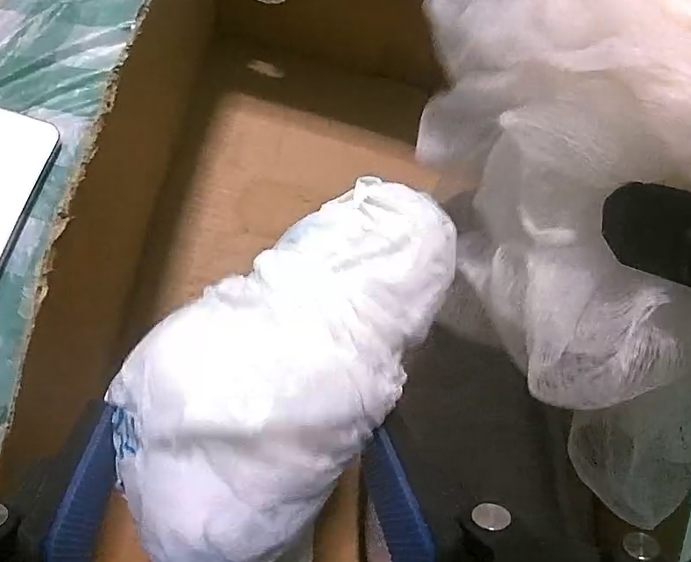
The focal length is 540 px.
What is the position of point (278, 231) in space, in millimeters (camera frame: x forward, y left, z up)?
(258, 32, 24)

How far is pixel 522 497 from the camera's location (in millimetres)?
206

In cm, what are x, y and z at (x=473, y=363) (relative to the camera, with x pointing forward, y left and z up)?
(21.8, -5.4, -3.4)

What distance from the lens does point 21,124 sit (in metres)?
0.23

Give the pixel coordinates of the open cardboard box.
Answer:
(153, 103)

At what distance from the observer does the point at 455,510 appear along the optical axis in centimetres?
8.3

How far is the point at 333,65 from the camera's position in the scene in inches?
11.31

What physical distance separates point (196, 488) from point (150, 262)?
16.6cm

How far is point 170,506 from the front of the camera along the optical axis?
0.287 feet

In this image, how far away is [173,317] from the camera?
99 millimetres

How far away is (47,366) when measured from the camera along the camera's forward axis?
0.13m

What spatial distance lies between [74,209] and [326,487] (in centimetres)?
9.5

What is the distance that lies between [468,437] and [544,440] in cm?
3.7

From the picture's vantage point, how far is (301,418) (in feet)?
0.29

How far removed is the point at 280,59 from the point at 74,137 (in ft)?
0.40

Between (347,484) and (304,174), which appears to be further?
(304,174)

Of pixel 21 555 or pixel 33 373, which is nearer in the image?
pixel 21 555

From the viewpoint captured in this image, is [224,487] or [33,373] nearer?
[224,487]
